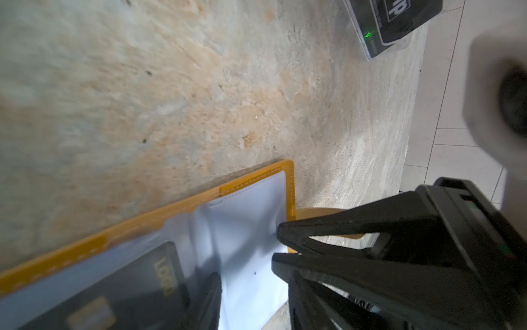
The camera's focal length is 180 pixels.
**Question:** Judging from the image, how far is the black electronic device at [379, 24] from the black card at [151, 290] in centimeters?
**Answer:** 22.8

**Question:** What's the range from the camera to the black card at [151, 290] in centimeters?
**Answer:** 6.9

